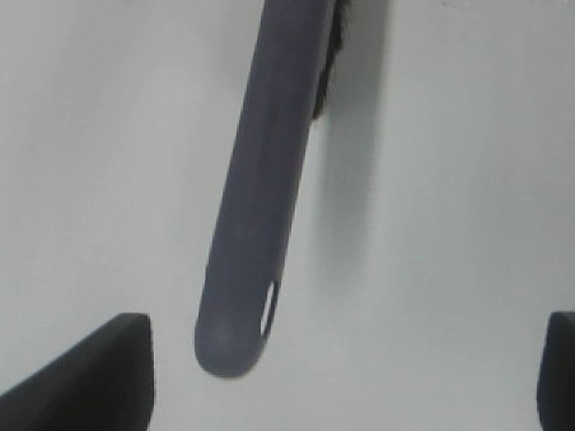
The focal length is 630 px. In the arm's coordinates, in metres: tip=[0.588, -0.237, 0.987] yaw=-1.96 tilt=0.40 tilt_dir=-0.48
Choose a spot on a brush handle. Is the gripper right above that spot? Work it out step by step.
Brush handle: pixel (249, 243)
Where the gripper would land: (321, 262)
Gap right in the picture ≈ -0.029 m
Gap up in the picture ≈ 0.016 m
Picture right, in the arm's axes = (cos(yaw), sin(yaw)) = (cos(-1.96), sin(-1.96)) = (-0.379, -0.925)
Picture up, in the arm's axes = (-sin(yaw), cos(yaw)) = (0.925, -0.379)
Move = gap right · picture right + gap up · picture up = -0.029 · (-0.379, -0.925) + 0.016 · (0.925, -0.379) = (0.026, 0.021) m
Goal = tip + move = (0.588, -0.237) + (0.026, 0.021) = (0.614, -0.216) m
Distance to move = √(0.026² + 0.021²) = 0.033 m
Lined up (within 0.02 m)? 0.033 ≥ 0.02, so no
